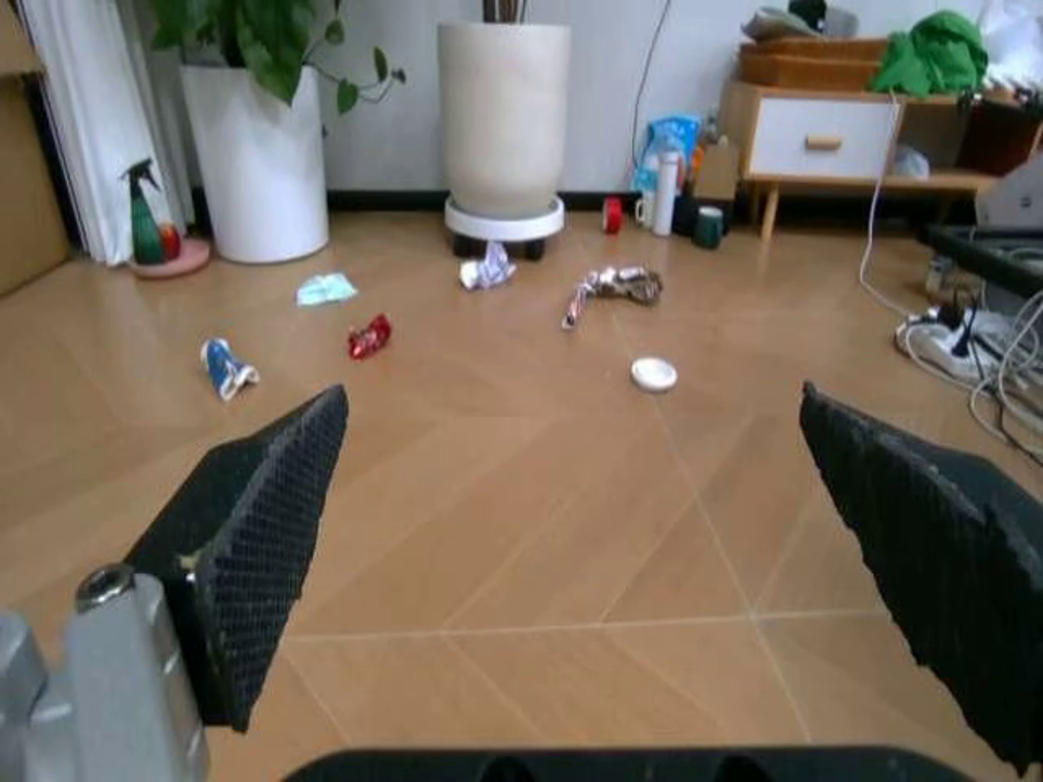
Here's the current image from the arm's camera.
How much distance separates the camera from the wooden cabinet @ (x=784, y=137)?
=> In this image, the depth of the wooden cabinet @ (x=784, y=137) is roughly 1767 millimetres.
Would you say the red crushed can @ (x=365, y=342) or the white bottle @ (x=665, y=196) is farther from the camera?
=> Of the red crushed can @ (x=365, y=342) and the white bottle @ (x=665, y=196), the more remote from the camera is the white bottle.
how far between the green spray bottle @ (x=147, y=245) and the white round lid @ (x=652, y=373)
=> The 3D distance between the green spray bottle @ (x=147, y=245) and the white round lid @ (x=652, y=373) comes to 1420 millimetres.
